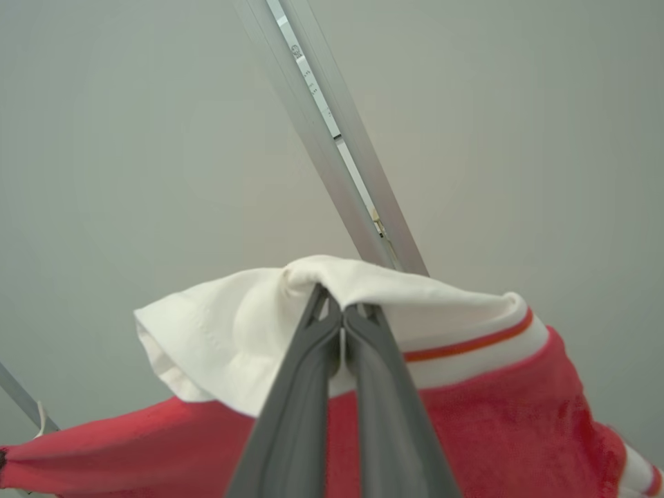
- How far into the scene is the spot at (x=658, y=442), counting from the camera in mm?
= 465
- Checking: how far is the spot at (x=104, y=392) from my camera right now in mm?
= 676
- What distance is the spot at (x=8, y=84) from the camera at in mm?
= 465
